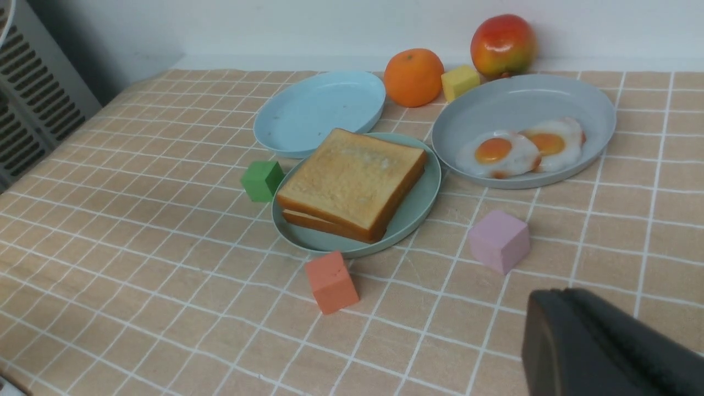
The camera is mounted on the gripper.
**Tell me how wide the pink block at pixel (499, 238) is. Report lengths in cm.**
Approximately 5.1 cm.

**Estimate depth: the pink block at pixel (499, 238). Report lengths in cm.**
I'd estimate 40.5 cm.

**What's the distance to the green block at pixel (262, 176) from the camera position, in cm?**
Approximately 56.3 cm.

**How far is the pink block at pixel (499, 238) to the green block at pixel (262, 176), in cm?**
Close to 28.1 cm.

